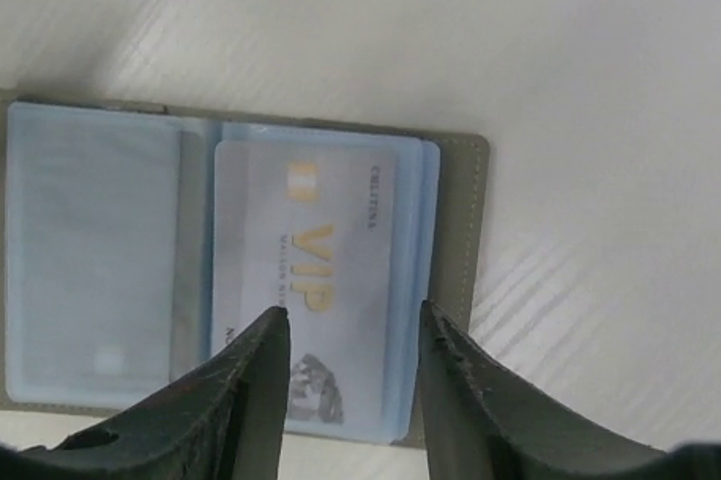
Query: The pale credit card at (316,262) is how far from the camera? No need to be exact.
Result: Close to 19cm.
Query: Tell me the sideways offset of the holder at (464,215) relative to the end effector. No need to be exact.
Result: Approximately 3cm to the right.
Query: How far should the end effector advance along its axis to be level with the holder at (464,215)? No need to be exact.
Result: 5cm from the fingertips.
